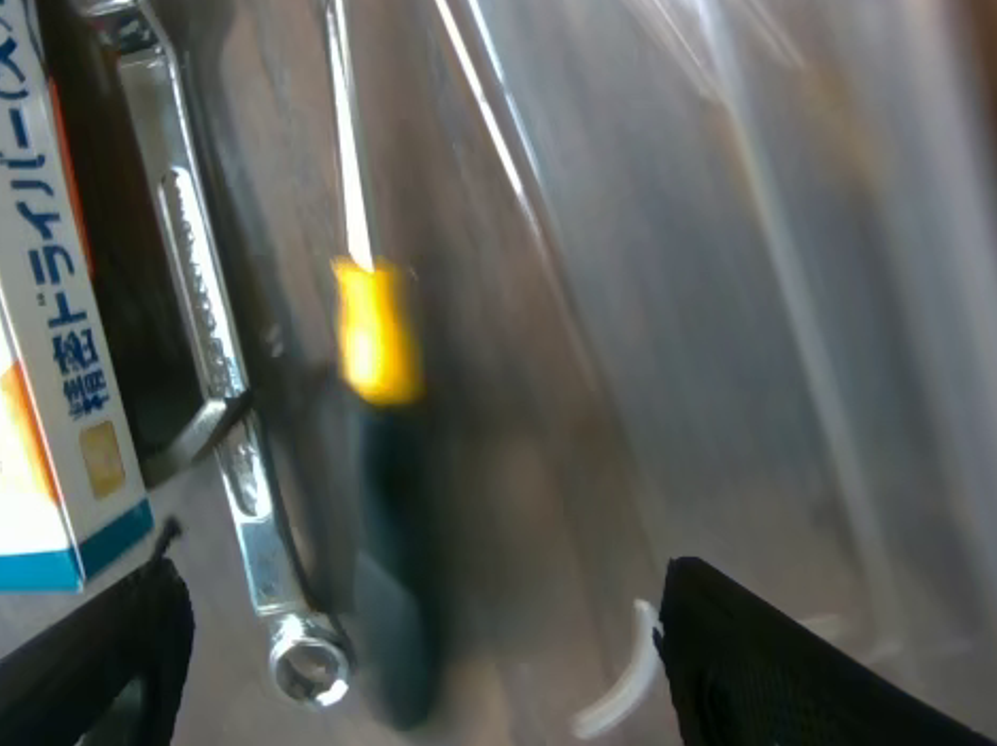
To face the screwdriver @ <377, 345> head-on, the hand should translate 0.9 centimeters left and 1.4 centimeters up.
Moving straight along its axis, the tool tip reaches the level of the screwdriver @ <377, 345> after 6.1 centimeters.
